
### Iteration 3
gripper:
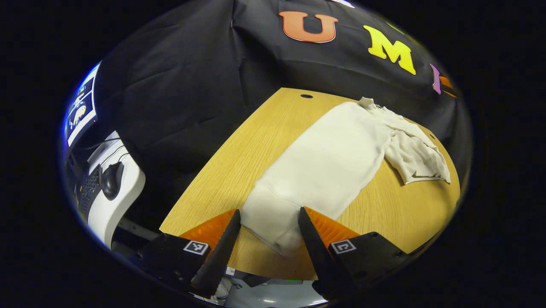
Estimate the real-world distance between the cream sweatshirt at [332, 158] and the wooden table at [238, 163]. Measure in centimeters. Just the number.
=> 14.6
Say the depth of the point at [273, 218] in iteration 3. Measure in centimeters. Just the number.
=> 13.2
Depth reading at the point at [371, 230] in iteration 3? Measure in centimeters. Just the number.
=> 10.8

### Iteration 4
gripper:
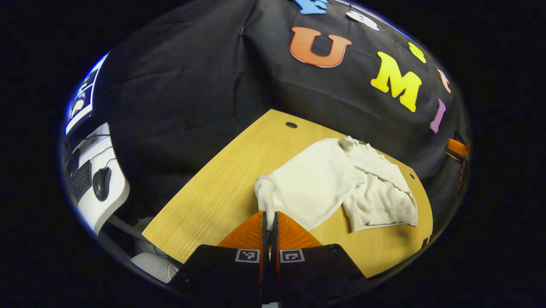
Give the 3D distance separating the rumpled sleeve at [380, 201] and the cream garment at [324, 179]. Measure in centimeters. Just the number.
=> 18.6
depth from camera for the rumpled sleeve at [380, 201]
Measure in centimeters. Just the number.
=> 25.9
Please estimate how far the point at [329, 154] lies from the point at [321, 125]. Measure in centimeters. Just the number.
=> 33.1

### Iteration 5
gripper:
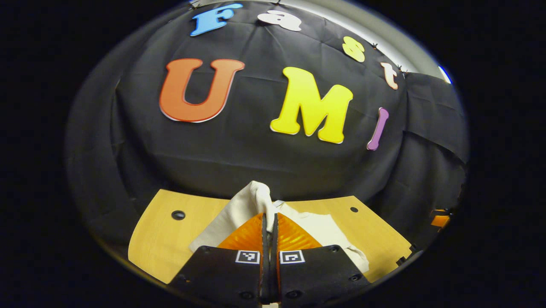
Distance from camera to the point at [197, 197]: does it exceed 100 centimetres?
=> Nope.
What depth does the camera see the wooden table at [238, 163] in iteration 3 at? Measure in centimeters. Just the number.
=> 20.2
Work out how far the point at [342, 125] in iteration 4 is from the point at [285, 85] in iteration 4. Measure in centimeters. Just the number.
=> 37.0
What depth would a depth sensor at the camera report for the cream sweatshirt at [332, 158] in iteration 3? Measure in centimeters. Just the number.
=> 20.2
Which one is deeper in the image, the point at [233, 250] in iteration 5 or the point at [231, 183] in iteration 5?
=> point at [231, 183] in iteration 5
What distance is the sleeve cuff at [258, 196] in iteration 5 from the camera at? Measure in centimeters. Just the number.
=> 14.6
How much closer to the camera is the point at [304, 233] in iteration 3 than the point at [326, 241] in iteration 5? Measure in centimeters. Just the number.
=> 24.5
